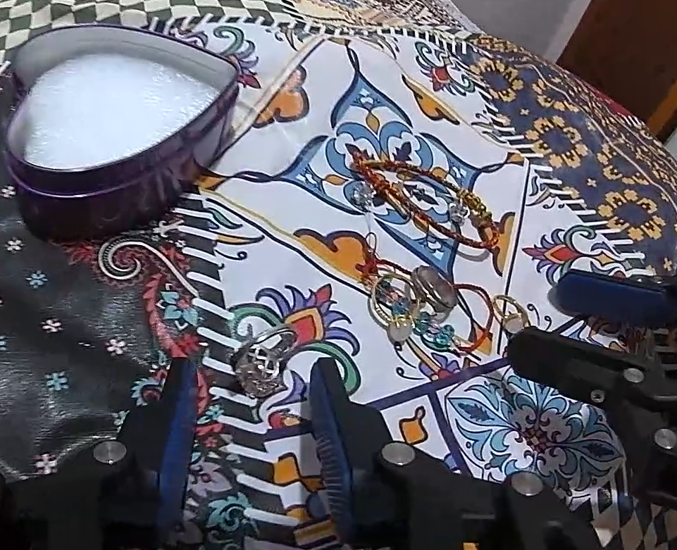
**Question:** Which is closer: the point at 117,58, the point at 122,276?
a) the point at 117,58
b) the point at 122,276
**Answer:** b) the point at 122,276

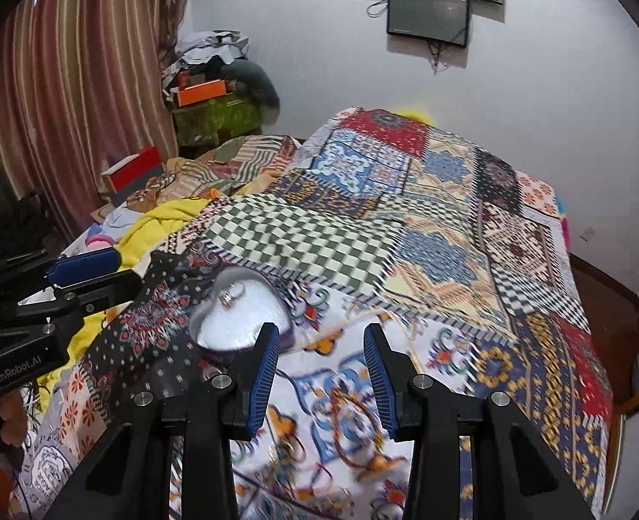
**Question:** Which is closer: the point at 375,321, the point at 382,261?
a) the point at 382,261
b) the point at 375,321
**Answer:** b) the point at 375,321

